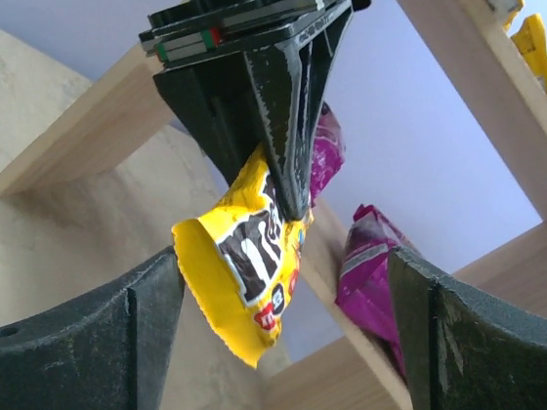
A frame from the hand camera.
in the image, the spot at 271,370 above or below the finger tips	below
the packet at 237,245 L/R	left
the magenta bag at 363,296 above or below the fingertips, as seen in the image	below
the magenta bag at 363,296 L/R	right
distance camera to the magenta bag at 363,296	0.333 meters
